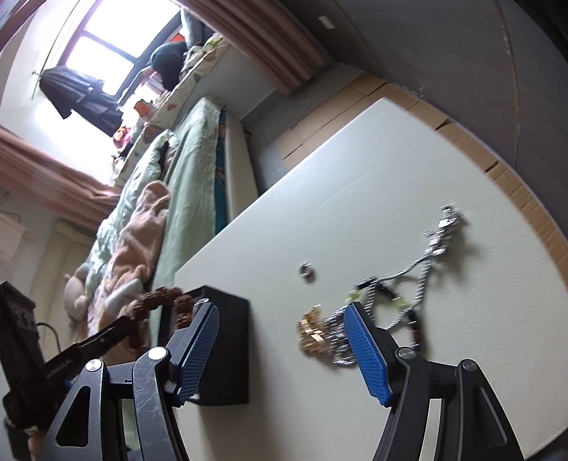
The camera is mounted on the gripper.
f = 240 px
point (327, 63) vs point (181, 334) nearer: point (181, 334)
point (280, 139) depth (millimetres): 1290
point (94, 125) depth (from camera) (millimetres): 1486
lens-to-point (231, 138) distance (millimetres): 1161
